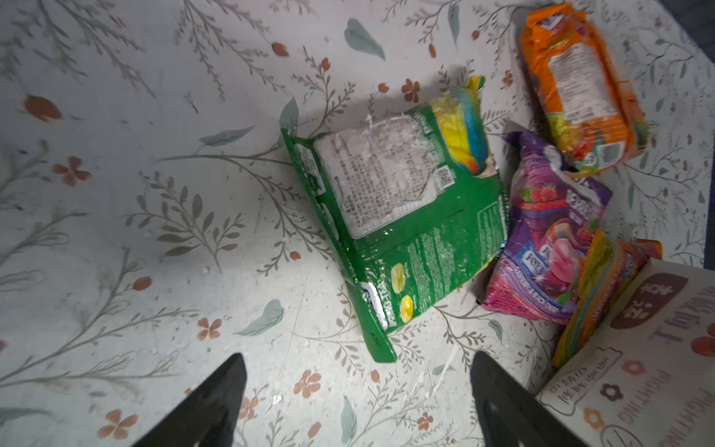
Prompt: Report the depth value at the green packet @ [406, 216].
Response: About 14.7 centimetres from the camera.

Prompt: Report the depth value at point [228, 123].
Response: About 13.8 centimetres from the camera.

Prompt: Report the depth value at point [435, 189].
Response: About 15.0 centimetres from the camera.

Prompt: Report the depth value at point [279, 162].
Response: About 14.9 centimetres from the camera.

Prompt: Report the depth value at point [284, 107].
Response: About 14.9 centimetres from the camera.

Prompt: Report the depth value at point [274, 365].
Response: About 15.0 centimetres from the camera.

